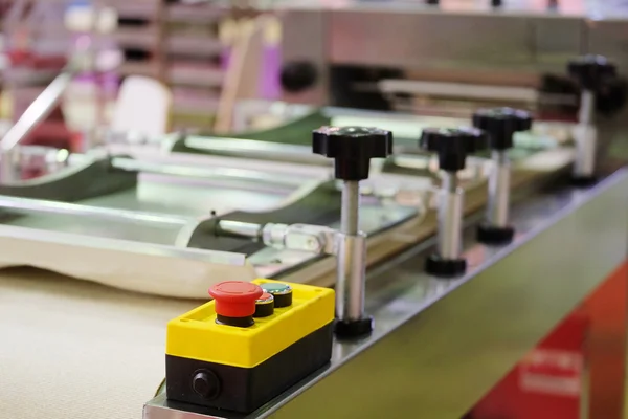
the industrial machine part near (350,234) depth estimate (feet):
3.8
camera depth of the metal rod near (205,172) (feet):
5.0
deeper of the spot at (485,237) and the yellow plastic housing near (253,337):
spot at (485,237)
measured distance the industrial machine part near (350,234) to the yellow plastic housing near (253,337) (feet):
0.7
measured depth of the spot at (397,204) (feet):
4.7
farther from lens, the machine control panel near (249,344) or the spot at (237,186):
spot at (237,186)
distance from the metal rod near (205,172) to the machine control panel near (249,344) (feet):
1.8
